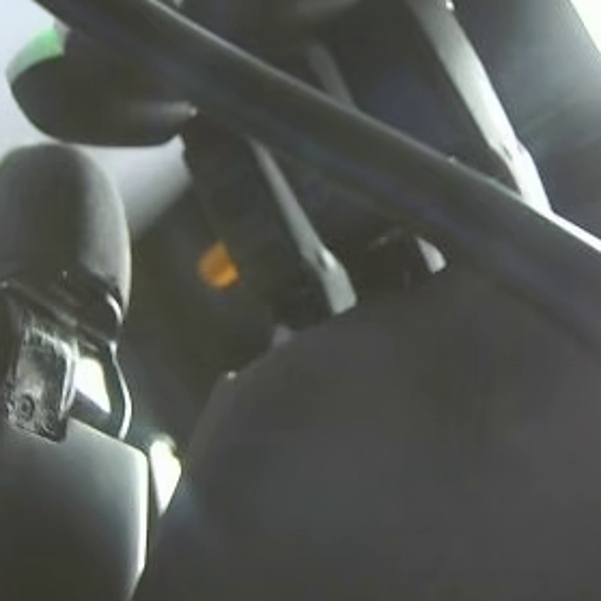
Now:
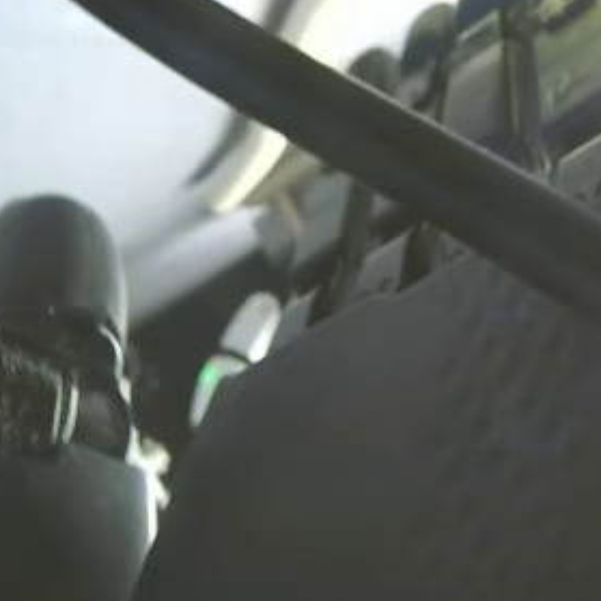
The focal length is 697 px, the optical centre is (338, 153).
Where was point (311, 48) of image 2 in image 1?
out of view
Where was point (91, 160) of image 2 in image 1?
out of view
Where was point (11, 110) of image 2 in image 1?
out of view
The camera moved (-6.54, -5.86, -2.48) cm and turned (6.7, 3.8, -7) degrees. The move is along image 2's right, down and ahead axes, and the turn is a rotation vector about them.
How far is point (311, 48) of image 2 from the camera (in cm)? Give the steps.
Match in image 1: out of view, so can't triangulate
Estimated depth ≈ 28.4 cm
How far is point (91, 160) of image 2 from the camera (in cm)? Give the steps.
Match in image 1: out of view, so can't triangulate
Estimated depth ≈ 33.9 cm
